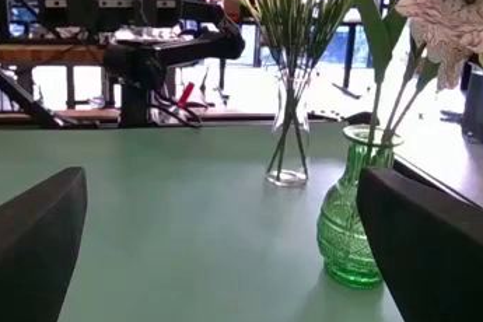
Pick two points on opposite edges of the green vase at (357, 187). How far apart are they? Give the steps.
Actual span: about 13.7 cm
Endpoints: (345, 284), (366, 126)
Apparent span = sqrt((366 - 345)^2 + (284 - 126)^2) = 159 px
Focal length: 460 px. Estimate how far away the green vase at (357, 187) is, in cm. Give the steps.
Depth = focal length * actual span / apparent span = 460 * 13.7 / 159 = 39.6 cm
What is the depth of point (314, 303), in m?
0.369
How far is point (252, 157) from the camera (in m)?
0.683
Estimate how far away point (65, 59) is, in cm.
178.8
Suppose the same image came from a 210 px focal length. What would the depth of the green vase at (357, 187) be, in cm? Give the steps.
Depth = focal length * actual span / apparent span = 210 * 13.7 / 159 = 18.1 cm
